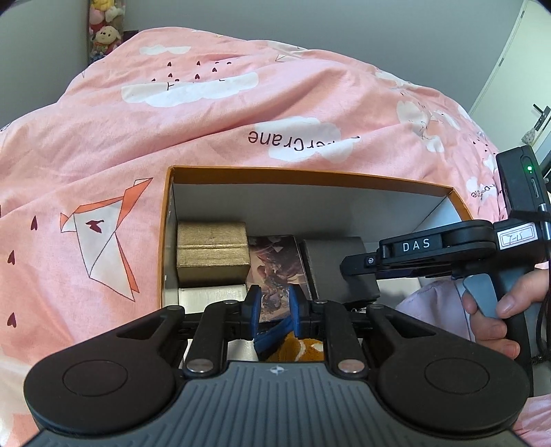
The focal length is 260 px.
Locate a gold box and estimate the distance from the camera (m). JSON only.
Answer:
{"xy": [211, 252], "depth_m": 0.194}

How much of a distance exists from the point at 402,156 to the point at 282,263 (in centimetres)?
29.2

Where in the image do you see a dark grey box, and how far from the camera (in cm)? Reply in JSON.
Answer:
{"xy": [336, 262], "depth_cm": 24.8}

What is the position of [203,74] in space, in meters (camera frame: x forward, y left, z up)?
(0.430, 0.146, 0.310)

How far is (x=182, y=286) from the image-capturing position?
0.666ft

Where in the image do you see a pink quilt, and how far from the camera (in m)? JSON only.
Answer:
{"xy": [206, 120], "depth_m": 0.297}

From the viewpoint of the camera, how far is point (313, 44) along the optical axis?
1.482 m

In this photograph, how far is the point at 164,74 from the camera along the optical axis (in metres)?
0.444

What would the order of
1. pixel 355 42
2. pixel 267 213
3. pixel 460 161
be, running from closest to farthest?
pixel 267 213, pixel 460 161, pixel 355 42

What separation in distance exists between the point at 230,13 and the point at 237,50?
1.196m

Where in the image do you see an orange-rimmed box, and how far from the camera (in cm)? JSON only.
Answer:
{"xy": [309, 175], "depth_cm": 19.5}

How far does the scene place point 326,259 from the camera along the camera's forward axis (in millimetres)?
248

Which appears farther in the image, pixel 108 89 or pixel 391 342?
pixel 108 89

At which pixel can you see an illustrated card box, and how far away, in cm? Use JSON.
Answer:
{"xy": [279, 264], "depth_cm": 24.3}

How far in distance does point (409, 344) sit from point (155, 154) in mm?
296

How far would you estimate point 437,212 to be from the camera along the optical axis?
27.3 cm

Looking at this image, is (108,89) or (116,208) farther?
(108,89)

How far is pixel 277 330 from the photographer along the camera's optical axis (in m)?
0.181

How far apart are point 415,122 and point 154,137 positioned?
1.800 feet

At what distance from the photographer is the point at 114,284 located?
18.3 cm

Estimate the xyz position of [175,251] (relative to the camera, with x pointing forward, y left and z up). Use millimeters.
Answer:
(185, 77, -17)

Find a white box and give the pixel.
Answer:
(214, 295)

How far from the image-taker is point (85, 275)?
0.175 meters
